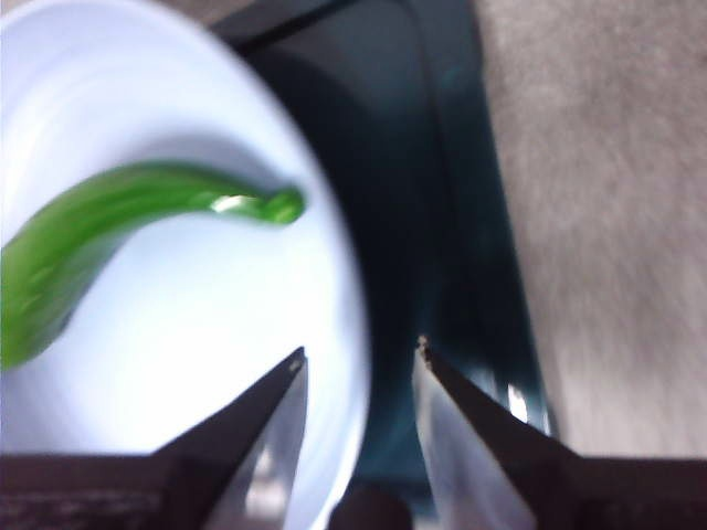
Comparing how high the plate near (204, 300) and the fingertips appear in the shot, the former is higher.
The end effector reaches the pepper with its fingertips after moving 10.0 cm to the left, 1.7 cm up and 5.4 cm forward.
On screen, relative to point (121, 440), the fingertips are higher.
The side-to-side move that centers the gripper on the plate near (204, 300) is 5.8 cm to the left.
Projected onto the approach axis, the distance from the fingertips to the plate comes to 5.9 cm.
